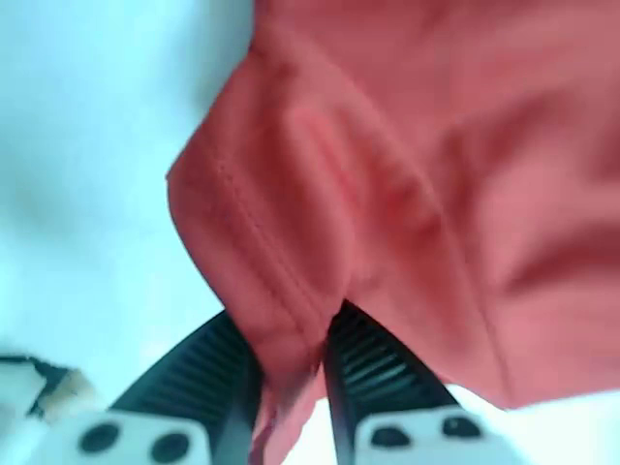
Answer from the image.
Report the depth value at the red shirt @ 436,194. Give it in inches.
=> 5.2 in
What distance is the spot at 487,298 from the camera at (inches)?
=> 5.6 in
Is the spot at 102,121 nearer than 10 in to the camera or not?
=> yes
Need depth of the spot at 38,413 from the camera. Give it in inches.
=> 6.2 in
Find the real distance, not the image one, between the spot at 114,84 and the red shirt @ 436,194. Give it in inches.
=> 3.7 in
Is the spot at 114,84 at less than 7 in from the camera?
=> yes
